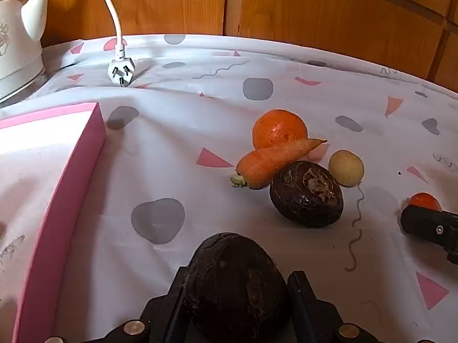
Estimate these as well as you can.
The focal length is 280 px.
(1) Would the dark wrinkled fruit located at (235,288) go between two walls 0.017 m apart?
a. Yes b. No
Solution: b
